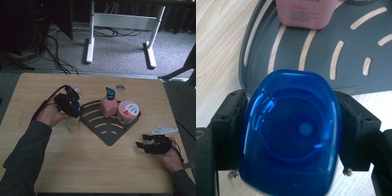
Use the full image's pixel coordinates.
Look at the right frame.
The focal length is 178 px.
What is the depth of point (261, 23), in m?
0.247
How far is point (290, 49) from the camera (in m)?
0.240
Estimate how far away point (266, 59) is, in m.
0.240
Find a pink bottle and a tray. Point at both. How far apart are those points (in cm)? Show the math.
Pink bottle: pixel (306, 12), depth ≈ 20.3 cm
Tray: pixel (384, 61), depth ≈ 22.2 cm
Gap across the image ≈ 11.4 cm
Depth gap = 22.2 − 20.3 = 1.9 cm
Distance = √(gap across the image² + depth gap²) = √(11.4² + 1.9²) = 11.6 cm
